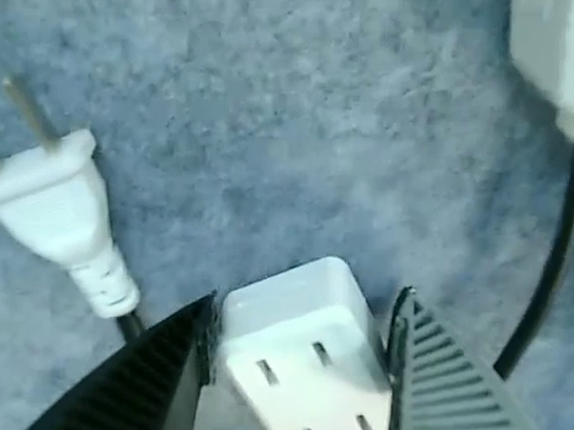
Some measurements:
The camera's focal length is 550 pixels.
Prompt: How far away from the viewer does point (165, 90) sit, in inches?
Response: Around 4.1 in.

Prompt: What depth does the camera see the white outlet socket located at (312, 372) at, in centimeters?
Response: I'd say 12.0 cm.

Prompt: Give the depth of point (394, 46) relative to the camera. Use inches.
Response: Roughly 4.0 in from the viewpoint.

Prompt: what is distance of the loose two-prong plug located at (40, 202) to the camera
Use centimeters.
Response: Its depth is about 10.6 cm.

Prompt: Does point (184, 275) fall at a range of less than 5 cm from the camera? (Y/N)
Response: N.

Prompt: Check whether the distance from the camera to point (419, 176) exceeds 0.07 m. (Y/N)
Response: Y.

